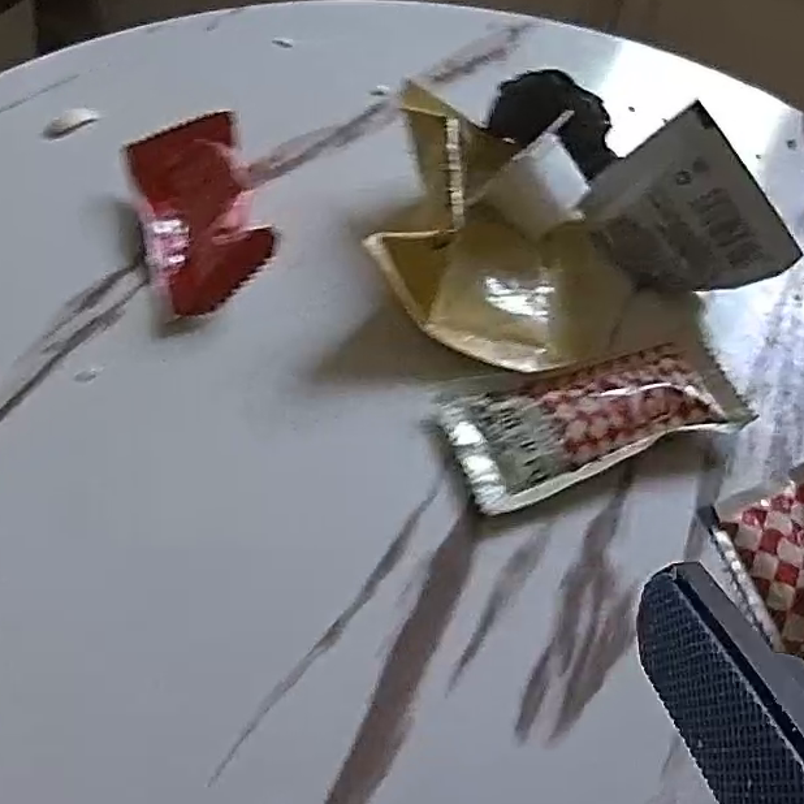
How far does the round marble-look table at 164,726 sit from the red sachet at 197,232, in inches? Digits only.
5.9

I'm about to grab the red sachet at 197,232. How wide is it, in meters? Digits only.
0.036

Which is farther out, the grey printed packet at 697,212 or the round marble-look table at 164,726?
grey printed packet

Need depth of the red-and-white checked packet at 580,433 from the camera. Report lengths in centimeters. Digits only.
21.6

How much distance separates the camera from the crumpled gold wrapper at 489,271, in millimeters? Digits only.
257

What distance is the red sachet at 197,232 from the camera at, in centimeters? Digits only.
25.9

